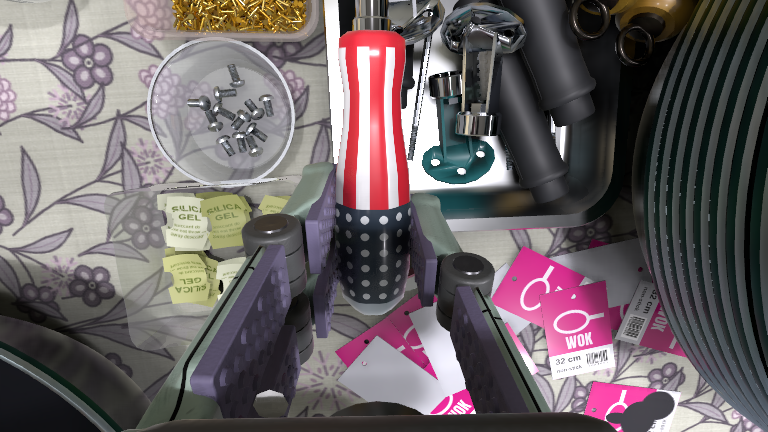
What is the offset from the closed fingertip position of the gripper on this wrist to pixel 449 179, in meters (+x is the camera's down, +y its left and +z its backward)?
(-0.030, -0.045, -0.091)

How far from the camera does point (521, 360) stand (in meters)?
0.077

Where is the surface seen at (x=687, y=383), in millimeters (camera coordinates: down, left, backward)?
(131, -237, -277)

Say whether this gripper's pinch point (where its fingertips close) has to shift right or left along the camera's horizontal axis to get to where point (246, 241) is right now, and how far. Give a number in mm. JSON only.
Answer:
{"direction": "left", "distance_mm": 30}

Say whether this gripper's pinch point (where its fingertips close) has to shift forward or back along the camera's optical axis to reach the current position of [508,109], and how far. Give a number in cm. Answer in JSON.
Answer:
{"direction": "forward", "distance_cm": 7.1}

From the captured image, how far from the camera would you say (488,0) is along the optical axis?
0.194 meters

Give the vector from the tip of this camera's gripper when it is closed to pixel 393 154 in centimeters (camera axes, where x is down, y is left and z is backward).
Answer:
(-2.8, -0.7, 1.4)

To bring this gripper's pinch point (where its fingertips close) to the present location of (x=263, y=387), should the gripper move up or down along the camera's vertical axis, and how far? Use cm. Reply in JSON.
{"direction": "down", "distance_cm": 3.2}

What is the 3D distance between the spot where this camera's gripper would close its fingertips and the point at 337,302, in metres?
0.140

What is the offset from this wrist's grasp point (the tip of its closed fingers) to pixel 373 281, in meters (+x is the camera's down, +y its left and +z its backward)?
(0.017, 0.000, 0.001)

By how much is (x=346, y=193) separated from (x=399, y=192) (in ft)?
0.060

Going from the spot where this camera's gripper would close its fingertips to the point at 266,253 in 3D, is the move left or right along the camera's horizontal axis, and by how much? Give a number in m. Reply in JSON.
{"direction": "left", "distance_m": 0.023}

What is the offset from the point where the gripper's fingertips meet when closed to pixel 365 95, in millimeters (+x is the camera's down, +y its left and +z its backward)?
(-45, 2, 21)

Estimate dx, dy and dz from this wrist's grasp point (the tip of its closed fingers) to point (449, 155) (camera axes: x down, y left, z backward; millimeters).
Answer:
(-47, -47, -98)

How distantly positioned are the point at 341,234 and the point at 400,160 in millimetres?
34

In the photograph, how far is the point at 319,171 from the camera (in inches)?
4.97

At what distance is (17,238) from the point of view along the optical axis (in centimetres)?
24.4

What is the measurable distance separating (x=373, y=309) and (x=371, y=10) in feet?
0.340

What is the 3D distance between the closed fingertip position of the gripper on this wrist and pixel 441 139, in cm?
11.7

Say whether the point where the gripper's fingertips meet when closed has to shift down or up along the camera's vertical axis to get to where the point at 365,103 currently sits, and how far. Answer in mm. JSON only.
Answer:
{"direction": "up", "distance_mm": 43}
